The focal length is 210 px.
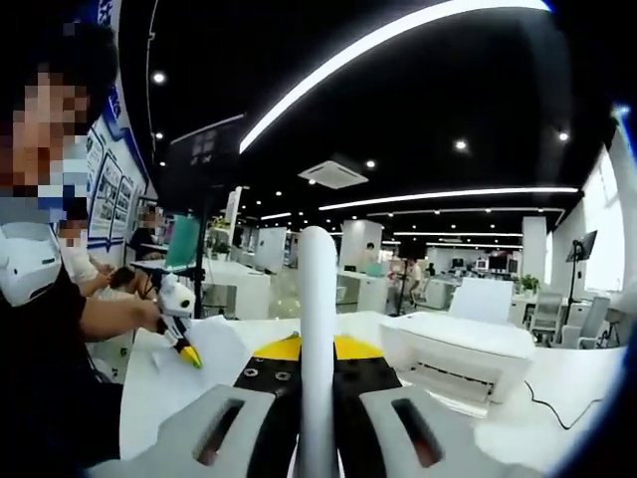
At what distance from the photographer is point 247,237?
18.334 ft

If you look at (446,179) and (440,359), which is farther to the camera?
(446,179)

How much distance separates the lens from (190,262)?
0.945 meters

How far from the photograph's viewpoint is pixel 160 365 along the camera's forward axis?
304mm

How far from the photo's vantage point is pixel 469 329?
414 mm

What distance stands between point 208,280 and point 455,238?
6.276m

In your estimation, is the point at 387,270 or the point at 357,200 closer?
the point at 387,270

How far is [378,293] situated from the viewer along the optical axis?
3683 millimetres

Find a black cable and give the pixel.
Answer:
[565, 427]

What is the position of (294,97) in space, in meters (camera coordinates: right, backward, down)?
(-0.236, -1.734, -1.460)

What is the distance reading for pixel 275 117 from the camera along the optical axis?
6.900ft

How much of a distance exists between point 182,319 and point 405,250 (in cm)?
413.0

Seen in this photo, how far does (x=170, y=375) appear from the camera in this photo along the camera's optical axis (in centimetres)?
28.7

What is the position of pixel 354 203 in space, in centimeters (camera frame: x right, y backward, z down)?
(91.6, -506.1, -95.2)

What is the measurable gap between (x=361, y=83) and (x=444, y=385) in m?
2.558

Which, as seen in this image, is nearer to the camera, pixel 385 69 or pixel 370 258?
pixel 385 69

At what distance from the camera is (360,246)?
5.754 metres

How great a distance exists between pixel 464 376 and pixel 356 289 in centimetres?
385.2
